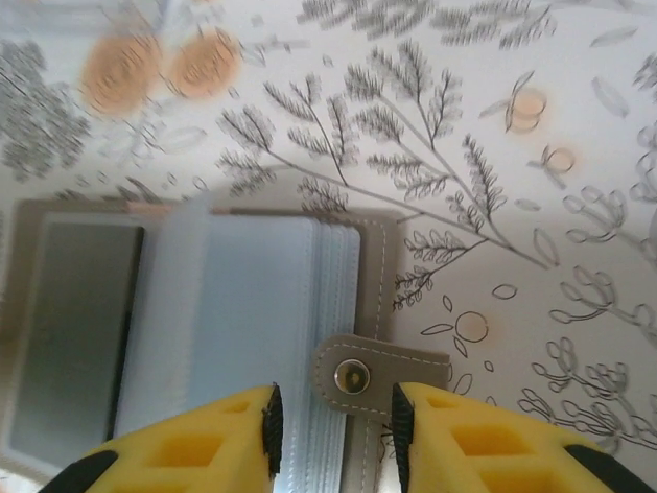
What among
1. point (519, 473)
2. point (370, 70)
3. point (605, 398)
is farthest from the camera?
point (370, 70)

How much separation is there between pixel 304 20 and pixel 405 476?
0.149 metres

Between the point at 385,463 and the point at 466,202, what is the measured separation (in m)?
0.082

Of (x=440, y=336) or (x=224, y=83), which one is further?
(x=224, y=83)

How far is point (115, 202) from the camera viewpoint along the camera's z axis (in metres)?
0.164

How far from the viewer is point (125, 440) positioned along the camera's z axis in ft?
0.217

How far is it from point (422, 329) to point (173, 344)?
79 mm

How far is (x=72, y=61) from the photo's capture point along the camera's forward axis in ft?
0.600

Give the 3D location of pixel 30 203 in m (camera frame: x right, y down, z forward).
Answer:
(-0.130, -0.019, 0.178)

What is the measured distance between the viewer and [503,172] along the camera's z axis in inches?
4.79

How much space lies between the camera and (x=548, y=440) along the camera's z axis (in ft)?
0.207

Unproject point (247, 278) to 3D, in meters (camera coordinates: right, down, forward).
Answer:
(-0.026, 0.010, 0.131)

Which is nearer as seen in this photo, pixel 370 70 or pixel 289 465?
pixel 289 465

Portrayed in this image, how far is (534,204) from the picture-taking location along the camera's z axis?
0.118 metres

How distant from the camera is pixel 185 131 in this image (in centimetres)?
15.9

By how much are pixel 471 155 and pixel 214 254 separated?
8.8 centimetres

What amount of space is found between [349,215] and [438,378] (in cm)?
5.7

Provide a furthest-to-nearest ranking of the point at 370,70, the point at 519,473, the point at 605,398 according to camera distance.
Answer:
the point at 370,70
the point at 605,398
the point at 519,473

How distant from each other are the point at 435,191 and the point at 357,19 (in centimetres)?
6.9

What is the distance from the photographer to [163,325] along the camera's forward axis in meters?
0.136

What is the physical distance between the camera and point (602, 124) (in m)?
0.116

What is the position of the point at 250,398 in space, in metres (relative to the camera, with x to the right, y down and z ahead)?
(-0.016, 0.030, 0.082)
